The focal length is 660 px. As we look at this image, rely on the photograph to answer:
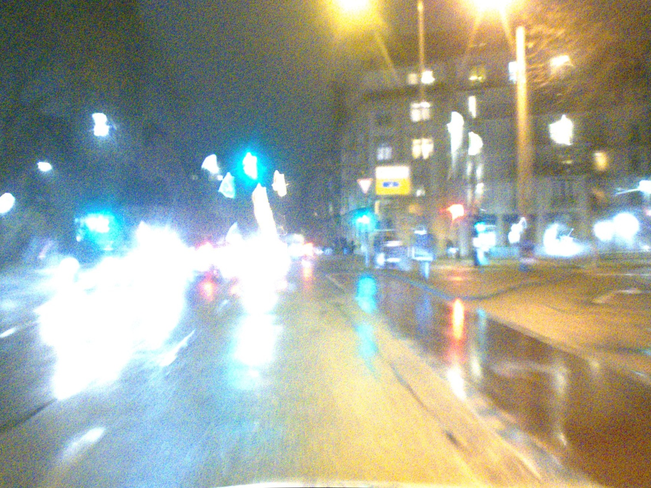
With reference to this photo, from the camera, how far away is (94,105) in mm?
30696

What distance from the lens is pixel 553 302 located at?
50.6 ft

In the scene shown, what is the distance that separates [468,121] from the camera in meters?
64.1

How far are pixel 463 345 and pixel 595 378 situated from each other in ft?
8.07

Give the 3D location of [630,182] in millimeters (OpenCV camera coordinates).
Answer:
(29189, -5621, 63225)

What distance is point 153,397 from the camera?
6523 millimetres

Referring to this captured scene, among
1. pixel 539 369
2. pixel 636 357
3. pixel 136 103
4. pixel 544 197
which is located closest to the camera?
pixel 539 369

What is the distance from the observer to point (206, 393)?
6.61 meters

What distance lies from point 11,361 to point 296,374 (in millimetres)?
3940

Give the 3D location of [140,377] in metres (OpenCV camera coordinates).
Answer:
(-2.05, 1.41, 7.27)

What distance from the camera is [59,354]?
364 inches

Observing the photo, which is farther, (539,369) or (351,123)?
(351,123)

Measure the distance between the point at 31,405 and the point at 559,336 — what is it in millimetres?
7559

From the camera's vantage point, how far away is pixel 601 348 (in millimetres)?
9303

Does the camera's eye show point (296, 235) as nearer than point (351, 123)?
No

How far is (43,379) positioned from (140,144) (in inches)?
1416

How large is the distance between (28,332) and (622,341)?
10004mm

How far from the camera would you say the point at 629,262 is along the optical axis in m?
32.3

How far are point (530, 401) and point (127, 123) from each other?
125ft

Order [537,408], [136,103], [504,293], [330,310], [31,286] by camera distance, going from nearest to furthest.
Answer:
[537,408] → [330,310] → [504,293] → [31,286] → [136,103]

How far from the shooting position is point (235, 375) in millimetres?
7528

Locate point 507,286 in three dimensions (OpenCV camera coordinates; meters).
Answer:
(5.26, 1.16, 19.11)

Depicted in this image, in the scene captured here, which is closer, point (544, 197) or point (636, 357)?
point (636, 357)
